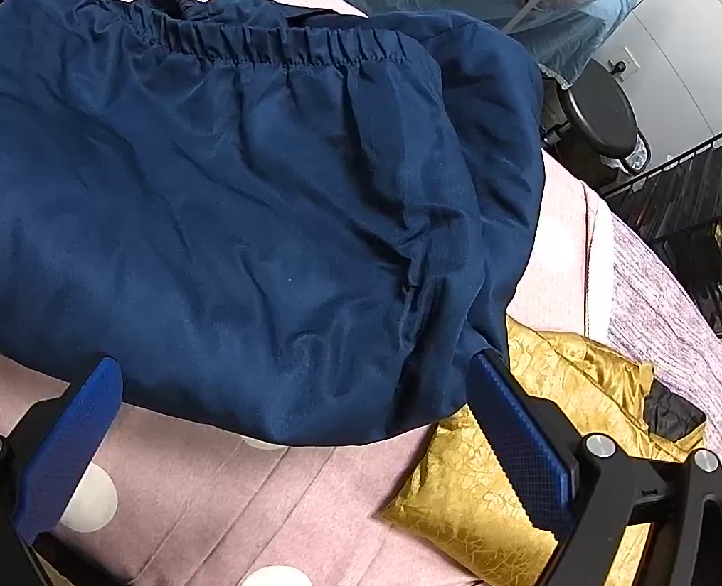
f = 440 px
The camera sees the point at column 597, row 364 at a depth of 471 millimetres.
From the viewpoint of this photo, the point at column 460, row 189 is 225 millimetres away.
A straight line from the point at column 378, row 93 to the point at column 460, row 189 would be 72 millimetres long.
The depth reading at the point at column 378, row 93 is 230 millimetres.
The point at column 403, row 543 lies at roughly 398 millimetres from the camera.
